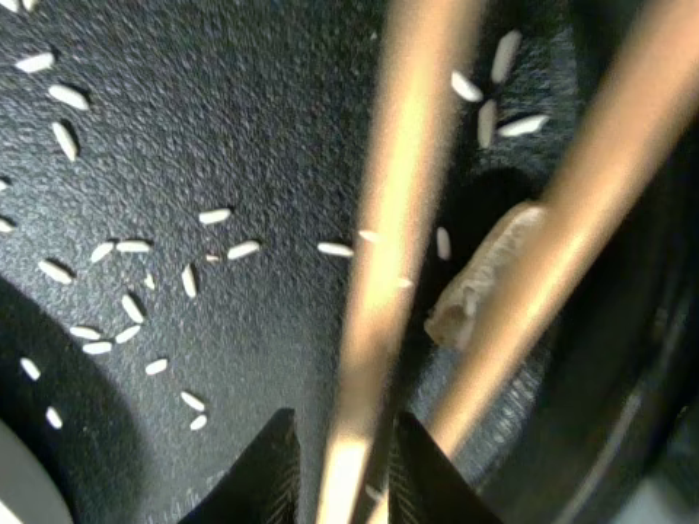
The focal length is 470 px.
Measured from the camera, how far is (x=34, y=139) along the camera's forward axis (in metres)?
0.084

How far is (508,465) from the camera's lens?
114mm

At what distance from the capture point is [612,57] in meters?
0.071

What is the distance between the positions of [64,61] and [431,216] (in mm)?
68

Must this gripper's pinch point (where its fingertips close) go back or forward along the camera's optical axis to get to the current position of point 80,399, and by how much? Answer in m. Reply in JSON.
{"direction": "forward", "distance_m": 0.022}

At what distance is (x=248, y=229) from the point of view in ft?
0.296

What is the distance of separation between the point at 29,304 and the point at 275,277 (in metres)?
0.057

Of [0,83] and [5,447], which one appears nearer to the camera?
[0,83]

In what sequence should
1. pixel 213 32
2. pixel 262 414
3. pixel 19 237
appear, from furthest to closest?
1. pixel 262 414
2. pixel 19 237
3. pixel 213 32

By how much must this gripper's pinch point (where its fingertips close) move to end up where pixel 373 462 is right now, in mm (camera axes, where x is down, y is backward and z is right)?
(16, -25, 9)

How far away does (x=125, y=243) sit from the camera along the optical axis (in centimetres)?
9.3

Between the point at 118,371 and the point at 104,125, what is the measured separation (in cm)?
6.0

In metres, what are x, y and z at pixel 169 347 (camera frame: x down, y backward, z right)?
(0.019, -0.106, -0.041)

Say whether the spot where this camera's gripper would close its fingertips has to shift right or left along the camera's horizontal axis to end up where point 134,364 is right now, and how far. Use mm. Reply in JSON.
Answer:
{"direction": "left", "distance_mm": 48}

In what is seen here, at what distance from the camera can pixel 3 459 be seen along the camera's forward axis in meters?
0.110

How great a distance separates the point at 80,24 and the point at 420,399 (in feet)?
0.320

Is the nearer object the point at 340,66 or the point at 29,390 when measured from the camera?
the point at 340,66

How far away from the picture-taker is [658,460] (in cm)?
9.1

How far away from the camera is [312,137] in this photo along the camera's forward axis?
0.081m

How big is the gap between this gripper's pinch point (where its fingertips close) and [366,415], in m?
0.018

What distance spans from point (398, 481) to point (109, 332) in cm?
7.1

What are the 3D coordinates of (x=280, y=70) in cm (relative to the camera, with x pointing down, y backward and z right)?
(-3.1, -7.6, -1.1)

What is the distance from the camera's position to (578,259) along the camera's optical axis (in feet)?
0.279

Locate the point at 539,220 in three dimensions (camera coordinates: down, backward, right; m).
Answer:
(-0.007, -0.082, 0.033)

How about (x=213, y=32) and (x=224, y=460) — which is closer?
(x=213, y=32)

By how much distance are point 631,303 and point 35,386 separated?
13.6 centimetres

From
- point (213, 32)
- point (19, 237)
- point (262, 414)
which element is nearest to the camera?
point (213, 32)
